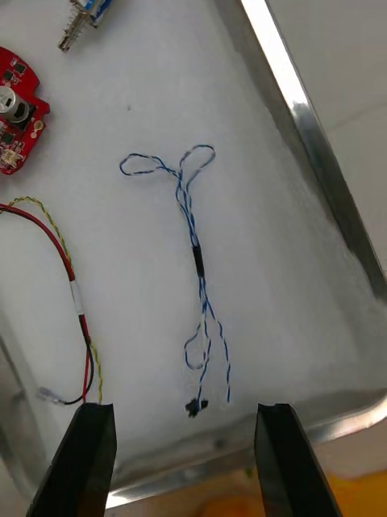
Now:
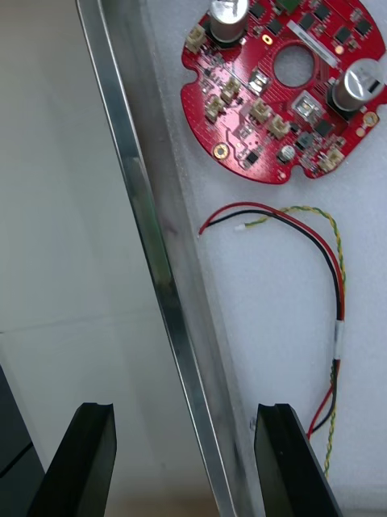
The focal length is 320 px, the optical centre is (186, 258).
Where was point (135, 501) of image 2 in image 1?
out of view
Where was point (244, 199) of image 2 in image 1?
out of view
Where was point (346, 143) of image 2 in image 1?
[25, 145]
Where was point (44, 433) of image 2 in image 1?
out of view
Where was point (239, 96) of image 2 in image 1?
out of view
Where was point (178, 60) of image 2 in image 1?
out of view
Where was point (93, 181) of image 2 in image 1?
out of view
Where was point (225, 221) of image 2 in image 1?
out of view
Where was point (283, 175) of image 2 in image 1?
out of view
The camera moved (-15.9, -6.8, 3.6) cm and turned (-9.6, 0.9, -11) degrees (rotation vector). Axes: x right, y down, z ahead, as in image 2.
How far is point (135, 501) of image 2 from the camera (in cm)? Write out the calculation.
In image 1: out of view, so can't triangulate
Depth ~ 24.3 cm
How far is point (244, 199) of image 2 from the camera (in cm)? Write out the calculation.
In image 1: out of view, so can't triangulate
Depth ~ 16.8 cm
